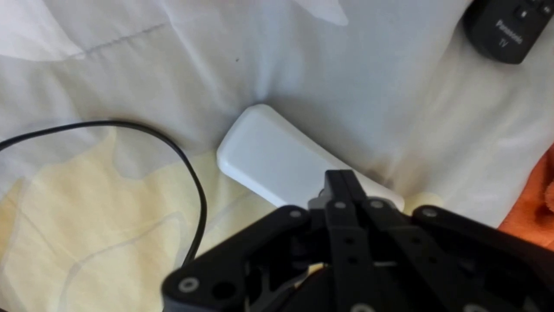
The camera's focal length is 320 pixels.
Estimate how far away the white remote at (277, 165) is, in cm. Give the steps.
True span ≈ 4.4 cm
Opposite edges: (257, 193), (302, 133)
Apparent span = √((302 - 257)² + (193 - 133)²) = 75 px
Depth = focal length × true span / apparent span = 320 × 4.4 / 75 = 18.8 cm
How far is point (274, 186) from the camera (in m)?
0.185
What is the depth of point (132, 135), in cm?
17.8
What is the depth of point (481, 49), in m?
0.200
